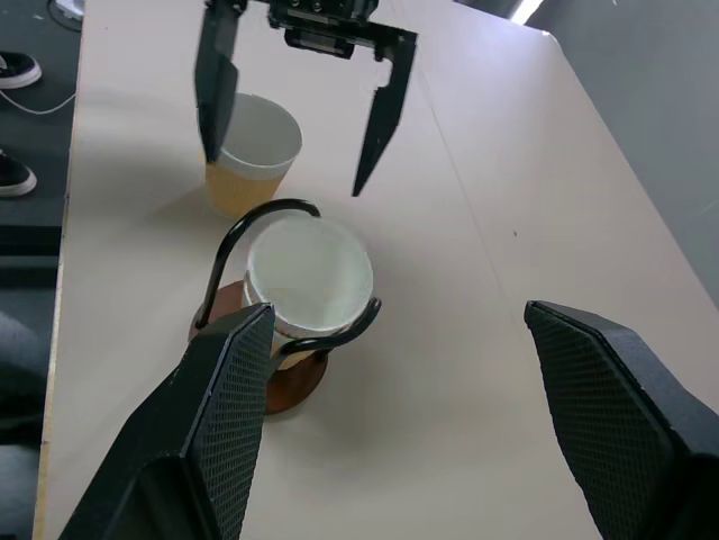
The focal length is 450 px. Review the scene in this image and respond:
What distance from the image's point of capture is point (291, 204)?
0.843 feet

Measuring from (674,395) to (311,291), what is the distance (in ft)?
0.660

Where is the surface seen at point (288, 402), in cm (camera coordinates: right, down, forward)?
(-4.7, 9.4, 31.6)

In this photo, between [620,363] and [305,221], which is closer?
[620,363]

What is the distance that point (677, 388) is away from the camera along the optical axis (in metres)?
0.067

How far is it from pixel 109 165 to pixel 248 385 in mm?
348

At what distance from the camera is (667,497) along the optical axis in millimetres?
61

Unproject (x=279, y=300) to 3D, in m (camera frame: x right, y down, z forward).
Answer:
(-0.041, 0.017, 0.242)

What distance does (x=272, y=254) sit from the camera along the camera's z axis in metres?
0.254

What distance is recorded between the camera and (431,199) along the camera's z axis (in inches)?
19.26

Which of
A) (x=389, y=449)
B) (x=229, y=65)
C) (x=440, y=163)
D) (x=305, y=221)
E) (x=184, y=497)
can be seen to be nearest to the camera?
(x=184, y=497)

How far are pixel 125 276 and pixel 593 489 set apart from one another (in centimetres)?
32.5

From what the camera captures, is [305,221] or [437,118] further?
[437,118]

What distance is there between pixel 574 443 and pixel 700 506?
2.3cm

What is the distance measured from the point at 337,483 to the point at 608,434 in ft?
0.892

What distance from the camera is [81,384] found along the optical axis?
28.0cm

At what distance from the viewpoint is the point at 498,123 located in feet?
2.044

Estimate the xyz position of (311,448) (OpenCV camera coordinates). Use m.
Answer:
(-0.030, 0.126, 0.313)

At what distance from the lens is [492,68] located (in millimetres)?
703

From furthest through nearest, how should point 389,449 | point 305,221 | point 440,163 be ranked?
point 440,163 → point 389,449 → point 305,221

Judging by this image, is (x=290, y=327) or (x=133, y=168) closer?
(x=290, y=327)

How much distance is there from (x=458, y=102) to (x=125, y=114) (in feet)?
1.378

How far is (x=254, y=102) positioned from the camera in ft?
1.159
